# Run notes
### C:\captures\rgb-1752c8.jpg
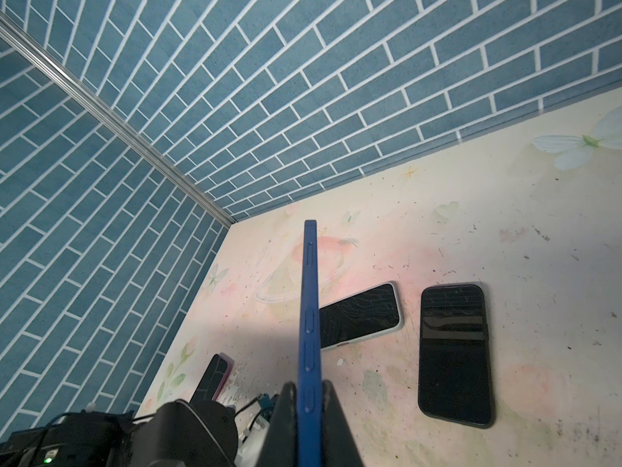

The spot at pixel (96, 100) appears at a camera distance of 72.5 centimetres.
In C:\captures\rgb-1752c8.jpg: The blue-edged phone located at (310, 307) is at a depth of 9.8 centimetres.
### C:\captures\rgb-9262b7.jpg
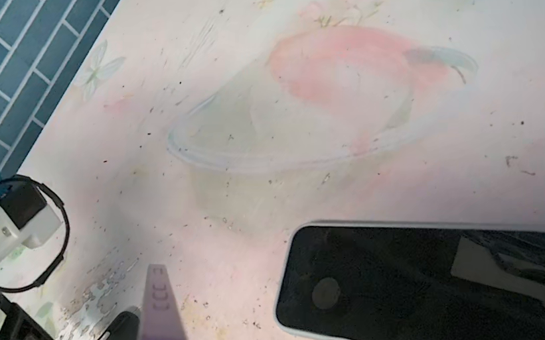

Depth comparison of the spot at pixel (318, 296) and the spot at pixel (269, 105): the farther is the spot at pixel (269, 105).
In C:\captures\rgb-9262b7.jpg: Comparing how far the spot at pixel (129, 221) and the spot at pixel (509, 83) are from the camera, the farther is the spot at pixel (129, 221).
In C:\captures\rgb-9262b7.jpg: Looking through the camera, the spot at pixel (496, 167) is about 31.2 centimetres away.
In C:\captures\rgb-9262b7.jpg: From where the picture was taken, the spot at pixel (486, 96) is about 33.9 centimetres away.
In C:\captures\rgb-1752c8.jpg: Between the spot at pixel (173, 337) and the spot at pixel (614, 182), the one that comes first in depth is the spot at pixel (614, 182).
